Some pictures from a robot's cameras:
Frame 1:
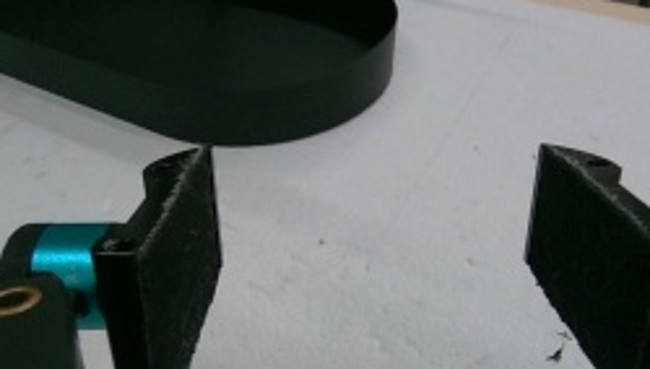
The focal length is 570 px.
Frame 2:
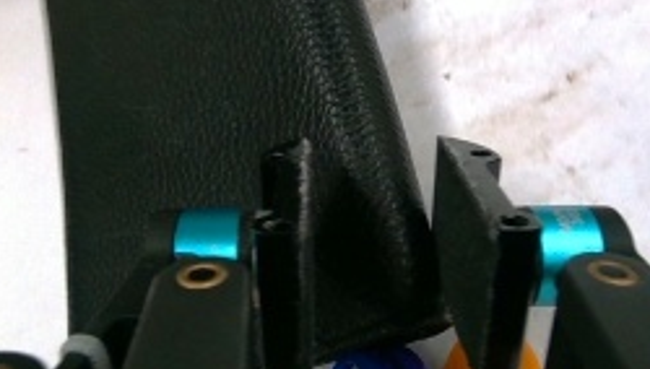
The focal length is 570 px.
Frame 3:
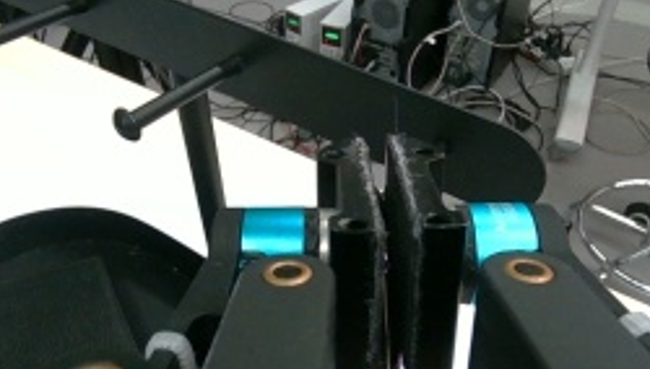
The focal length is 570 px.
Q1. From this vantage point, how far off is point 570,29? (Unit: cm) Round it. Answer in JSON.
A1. {"estimate_cm": 193}

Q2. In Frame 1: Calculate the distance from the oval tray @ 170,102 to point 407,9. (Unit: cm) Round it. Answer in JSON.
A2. {"estimate_cm": 19}

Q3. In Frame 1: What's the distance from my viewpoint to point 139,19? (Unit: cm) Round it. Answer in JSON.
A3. {"estimate_cm": 36}

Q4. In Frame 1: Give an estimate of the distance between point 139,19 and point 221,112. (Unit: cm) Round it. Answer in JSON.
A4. {"estimate_cm": 16}

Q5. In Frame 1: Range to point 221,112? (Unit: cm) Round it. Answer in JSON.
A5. {"estimate_cm": 25}

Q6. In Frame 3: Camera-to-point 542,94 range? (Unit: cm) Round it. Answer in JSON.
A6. {"estimate_cm": 173}

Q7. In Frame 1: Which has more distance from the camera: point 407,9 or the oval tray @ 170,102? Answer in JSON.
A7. {"estimate": "point 407,9"}

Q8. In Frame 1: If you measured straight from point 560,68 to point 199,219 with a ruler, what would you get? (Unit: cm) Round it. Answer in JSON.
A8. {"estimate_cm": 27}

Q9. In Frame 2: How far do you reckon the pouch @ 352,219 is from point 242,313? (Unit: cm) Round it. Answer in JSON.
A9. {"estimate_cm": 4}

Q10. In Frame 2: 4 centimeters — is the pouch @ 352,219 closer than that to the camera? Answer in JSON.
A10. {"estimate": false}

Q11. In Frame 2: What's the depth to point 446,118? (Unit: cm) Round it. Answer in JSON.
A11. {"estimate_cm": 14}

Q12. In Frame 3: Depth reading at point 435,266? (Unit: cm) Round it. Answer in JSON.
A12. {"estimate_cm": 8}

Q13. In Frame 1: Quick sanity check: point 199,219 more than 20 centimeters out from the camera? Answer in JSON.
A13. {"estimate": false}

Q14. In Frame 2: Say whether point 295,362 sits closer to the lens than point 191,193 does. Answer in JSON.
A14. {"estimate": true}

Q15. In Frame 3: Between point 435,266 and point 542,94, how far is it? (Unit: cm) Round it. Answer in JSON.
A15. {"estimate_cm": 179}

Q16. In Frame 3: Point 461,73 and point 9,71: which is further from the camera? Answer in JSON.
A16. {"estimate": "point 461,73"}

